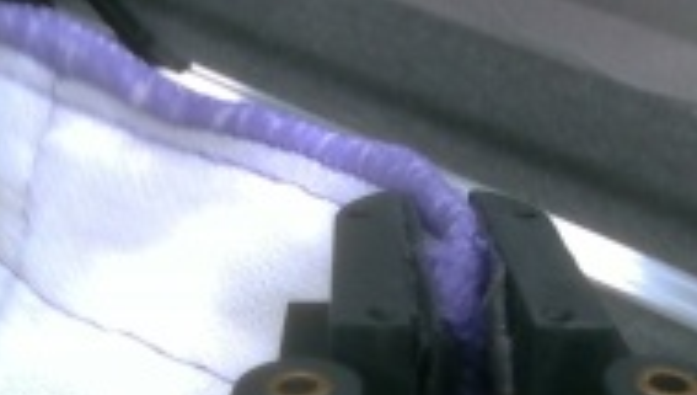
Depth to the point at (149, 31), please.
Around 145.3 centimetres

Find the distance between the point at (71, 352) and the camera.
Around 10.9 centimetres

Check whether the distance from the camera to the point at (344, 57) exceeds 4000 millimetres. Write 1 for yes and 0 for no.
0

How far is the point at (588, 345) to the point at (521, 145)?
Around 132.5 centimetres

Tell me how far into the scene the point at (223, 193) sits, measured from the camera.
Around 11.6 centimetres

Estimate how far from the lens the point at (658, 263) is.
Around 119.6 centimetres

